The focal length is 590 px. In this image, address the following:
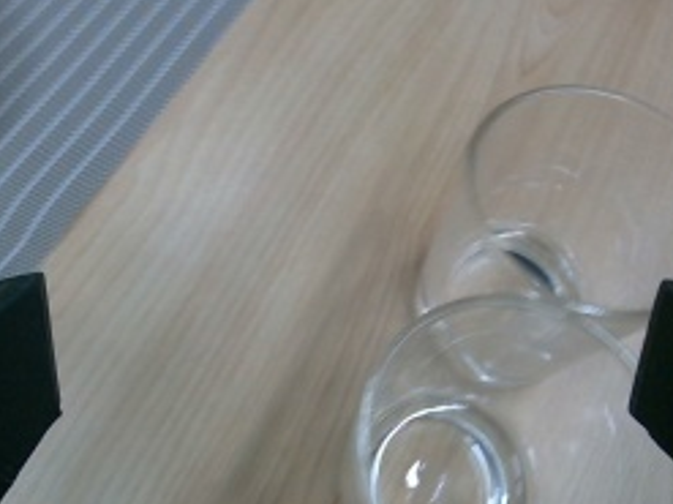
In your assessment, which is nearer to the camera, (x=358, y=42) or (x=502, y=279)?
(x=502, y=279)

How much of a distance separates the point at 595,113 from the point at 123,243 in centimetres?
18.0

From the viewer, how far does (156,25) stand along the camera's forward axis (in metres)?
0.293

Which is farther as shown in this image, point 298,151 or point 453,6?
point 453,6

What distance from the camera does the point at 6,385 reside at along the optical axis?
0.237 feet

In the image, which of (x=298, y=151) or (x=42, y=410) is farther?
(x=298, y=151)

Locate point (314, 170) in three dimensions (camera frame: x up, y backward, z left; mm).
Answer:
(36, -263, 10)

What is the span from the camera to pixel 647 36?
1.042 feet

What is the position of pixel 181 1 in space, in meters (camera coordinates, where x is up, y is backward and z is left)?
(0.128, -0.302, 0.080)

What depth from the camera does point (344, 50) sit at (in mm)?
296

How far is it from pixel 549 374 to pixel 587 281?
43 mm

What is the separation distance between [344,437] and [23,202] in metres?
0.165

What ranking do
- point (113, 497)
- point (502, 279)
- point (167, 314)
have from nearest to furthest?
point (113, 497), point (167, 314), point (502, 279)

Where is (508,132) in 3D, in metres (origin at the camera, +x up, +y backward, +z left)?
(0.040, -0.207, -0.057)

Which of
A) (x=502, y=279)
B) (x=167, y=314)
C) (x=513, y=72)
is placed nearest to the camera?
(x=167, y=314)

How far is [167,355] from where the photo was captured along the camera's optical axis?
21.9 centimetres

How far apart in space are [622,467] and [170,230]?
0.639ft

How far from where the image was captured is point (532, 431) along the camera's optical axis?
8.60 inches

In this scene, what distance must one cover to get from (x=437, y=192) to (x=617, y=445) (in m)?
0.121

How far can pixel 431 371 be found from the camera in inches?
8.74

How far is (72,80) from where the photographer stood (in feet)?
0.897

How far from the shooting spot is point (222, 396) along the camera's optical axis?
0.215 meters

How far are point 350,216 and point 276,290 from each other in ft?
0.151
